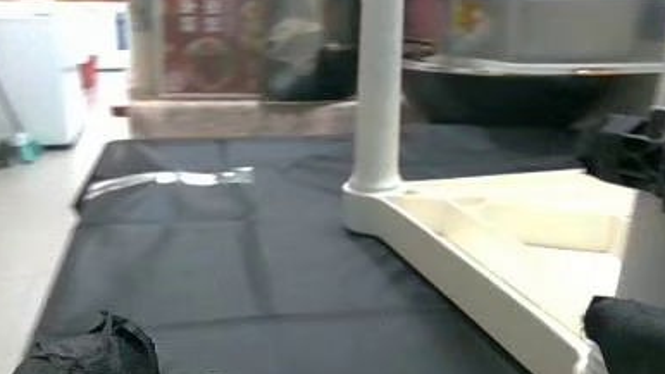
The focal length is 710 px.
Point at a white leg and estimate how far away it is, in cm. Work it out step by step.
Position in the image: (376, 174)
Edges: (361, 23), (402, 26)
Apparent span = √((402 - 361)² + (26 - 23)²) = 41 px
Real span ≈ 3.2 cm
Distance from the camera = focal length × real span / apparent span = 710 × 3.2 / 41 = 55.4 cm
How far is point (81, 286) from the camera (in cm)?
47.5
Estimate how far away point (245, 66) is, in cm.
125.9
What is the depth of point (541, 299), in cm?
37.5
